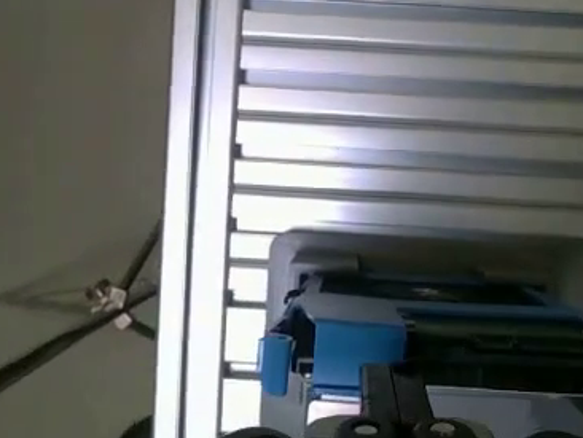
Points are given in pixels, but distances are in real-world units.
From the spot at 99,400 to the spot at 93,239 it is 293mm.
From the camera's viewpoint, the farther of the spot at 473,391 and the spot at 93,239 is the spot at 93,239.
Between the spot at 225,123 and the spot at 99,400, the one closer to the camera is the spot at 225,123.
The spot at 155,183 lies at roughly 1166mm from the camera.
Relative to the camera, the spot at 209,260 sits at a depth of 357mm.
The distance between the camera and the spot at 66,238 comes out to 1197mm.
